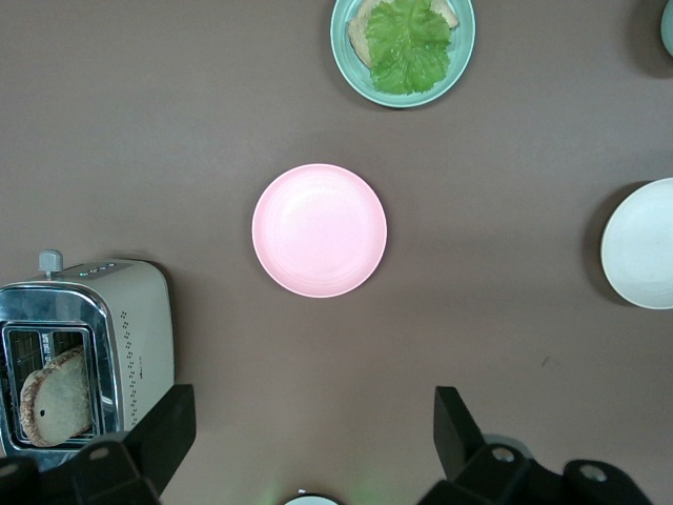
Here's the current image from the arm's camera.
> how far left or right do the fingers have to go to be in line with the toaster at column 108, row 305
26.3 centimeters to the left
> how much further forward from the jaw tips to the toaster at column 108, row 305
31.3 centimeters
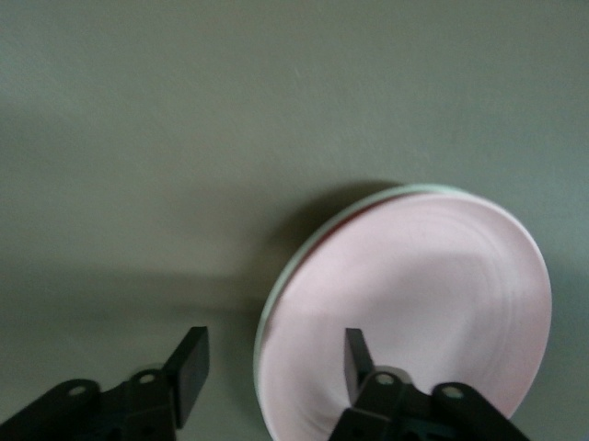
> how far left or right do the fingers have to go to be in line with the pink plate at column 436, row 273
9.5 centimeters to the right
> how much further forward from the jaw tips to the pink plate at column 436, row 273
5.4 centimeters
